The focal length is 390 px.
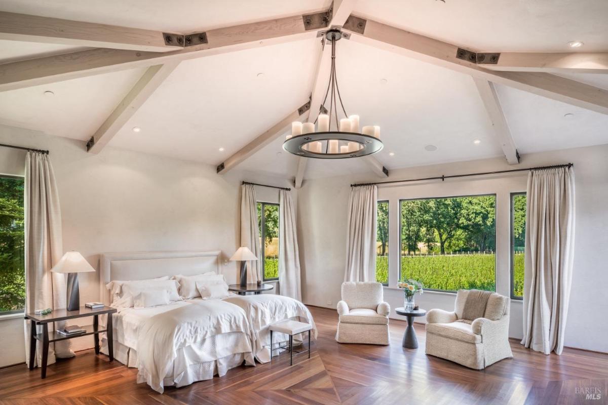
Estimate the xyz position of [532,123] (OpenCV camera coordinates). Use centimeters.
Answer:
(305, -105, 521)

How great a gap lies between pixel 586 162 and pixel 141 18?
586 centimetres

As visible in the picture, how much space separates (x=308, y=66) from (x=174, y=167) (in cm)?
312

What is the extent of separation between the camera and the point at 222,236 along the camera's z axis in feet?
23.5

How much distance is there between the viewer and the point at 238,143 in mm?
6484

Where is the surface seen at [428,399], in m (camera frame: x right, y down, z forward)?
(1.19, 1.89, 3.73)

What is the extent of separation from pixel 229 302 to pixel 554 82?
4.43 metres

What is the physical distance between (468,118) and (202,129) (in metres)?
3.82

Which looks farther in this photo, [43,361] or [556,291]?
[556,291]

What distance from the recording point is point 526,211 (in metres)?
5.80

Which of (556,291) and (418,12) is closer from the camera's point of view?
(418,12)

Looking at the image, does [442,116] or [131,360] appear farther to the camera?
[442,116]

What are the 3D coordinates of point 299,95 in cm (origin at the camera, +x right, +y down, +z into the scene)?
(-6, -147, 539)

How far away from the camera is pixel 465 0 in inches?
116

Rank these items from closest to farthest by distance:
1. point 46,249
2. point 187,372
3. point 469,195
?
point 187,372 → point 46,249 → point 469,195

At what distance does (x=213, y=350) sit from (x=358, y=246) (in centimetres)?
396

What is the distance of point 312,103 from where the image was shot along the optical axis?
5180 mm

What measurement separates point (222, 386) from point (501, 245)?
15.4 feet

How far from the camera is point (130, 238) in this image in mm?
5898

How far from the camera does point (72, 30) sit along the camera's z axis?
297cm

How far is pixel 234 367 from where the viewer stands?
457cm

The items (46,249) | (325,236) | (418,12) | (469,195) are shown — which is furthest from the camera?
(325,236)

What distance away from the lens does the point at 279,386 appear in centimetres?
406
